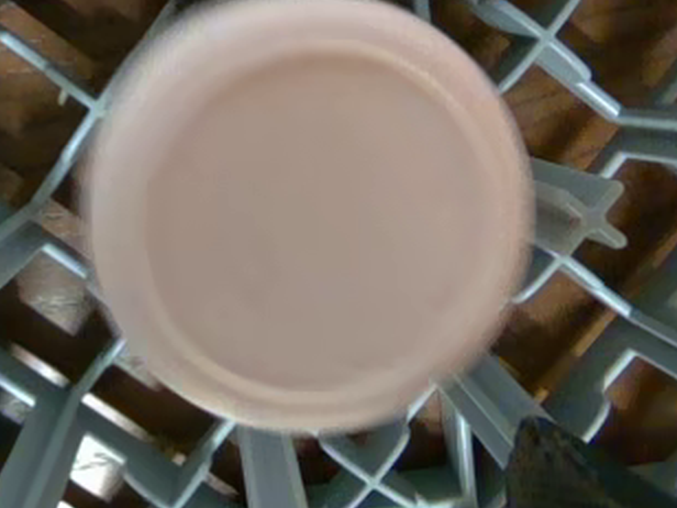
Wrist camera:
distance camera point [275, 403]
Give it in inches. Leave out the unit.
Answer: 3.6
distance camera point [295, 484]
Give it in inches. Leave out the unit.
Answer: 5.5
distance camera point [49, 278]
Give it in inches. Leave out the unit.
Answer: 7.5
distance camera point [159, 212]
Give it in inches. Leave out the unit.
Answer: 3.3
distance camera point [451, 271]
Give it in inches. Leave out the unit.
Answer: 3.6
